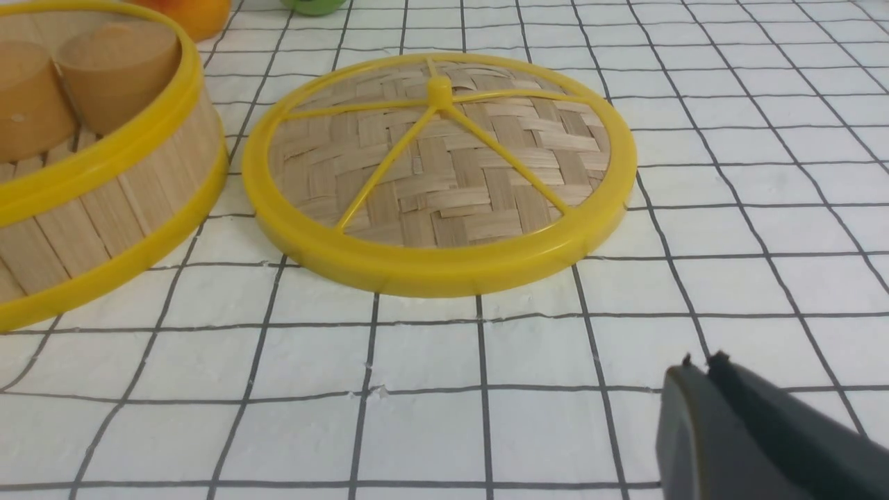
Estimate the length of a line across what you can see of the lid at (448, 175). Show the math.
True span: about 21.6 cm
Edges: (243, 175), (635, 175)
Span in the image = 635 - 243 = 392 px
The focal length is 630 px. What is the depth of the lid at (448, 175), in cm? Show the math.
Distance = focal length * true span / span in the image = 630 * 21.6 / 392 = 34.7 cm
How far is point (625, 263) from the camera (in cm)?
31.7
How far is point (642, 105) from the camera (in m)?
0.427
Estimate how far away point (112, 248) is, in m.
0.303
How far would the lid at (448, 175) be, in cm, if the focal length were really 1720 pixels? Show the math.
Distance = focal length * true span / span in the image = 1720 * 21.6 / 392 = 94.8 cm
